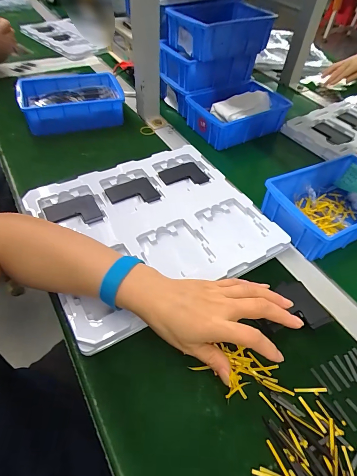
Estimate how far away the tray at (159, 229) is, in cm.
44.3
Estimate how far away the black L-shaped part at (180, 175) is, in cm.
52.0
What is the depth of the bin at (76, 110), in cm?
62.1
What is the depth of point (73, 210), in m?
0.445
